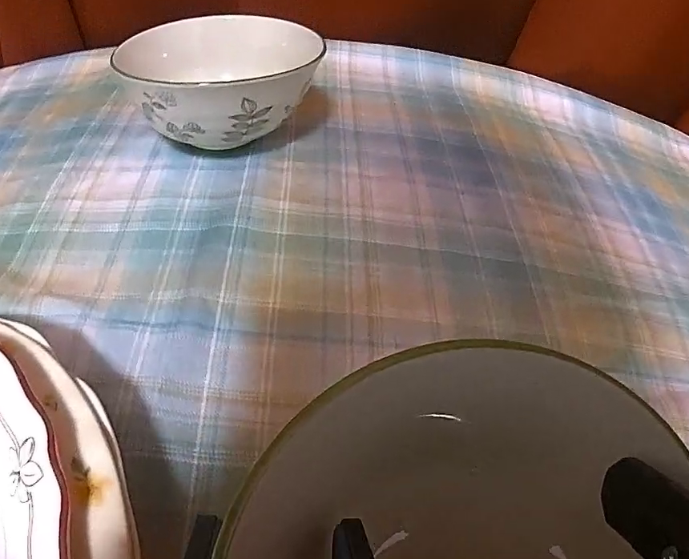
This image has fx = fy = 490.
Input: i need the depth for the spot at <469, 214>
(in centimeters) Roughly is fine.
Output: Its depth is about 29 cm.
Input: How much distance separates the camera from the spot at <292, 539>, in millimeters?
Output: Its depth is about 94 mm.
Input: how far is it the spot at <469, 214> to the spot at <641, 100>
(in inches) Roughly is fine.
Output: Around 15 in.
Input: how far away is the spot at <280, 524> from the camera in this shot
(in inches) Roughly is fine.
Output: Around 4 in.
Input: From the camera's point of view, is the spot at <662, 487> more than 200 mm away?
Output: No
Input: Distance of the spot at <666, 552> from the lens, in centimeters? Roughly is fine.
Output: The spot at <666, 552> sits about 7 cm away.
